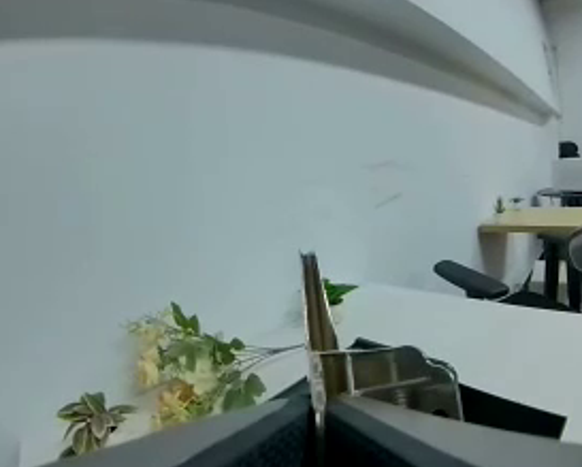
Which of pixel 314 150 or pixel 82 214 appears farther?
pixel 314 150

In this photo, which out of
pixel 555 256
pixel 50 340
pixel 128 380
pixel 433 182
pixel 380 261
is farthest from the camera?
pixel 555 256

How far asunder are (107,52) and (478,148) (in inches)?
58.95

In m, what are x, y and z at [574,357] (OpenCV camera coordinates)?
(0.401, 0.178, 0.347)

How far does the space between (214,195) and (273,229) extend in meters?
0.143

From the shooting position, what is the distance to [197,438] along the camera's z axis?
3.10 inches

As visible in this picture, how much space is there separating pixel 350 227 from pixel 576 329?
0.524 meters

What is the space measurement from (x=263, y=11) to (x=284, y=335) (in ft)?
2.201

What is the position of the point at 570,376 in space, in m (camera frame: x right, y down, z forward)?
(0.363, 0.189, 0.317)

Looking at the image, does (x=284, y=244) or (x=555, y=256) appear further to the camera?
(x=555, y=256)

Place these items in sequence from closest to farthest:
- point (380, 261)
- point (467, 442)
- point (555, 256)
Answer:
point (467, 442) < point (380, 261) < point (555, 256)

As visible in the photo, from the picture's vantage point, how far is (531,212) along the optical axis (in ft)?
4.624

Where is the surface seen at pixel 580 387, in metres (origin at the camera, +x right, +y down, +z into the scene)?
(0.358, 0.193, 0.291)

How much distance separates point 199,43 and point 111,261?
40.3 cm

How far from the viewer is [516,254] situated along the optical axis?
72.59 inches

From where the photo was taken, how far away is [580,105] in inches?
103.16

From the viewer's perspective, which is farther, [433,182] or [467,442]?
[433,182]

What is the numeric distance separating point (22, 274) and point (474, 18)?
1.531 m

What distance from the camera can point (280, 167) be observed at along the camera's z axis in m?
0.646

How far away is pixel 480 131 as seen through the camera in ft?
4.558

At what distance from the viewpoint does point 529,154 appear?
2.117 metres

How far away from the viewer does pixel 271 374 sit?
1.568ft

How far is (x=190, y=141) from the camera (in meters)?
0.526
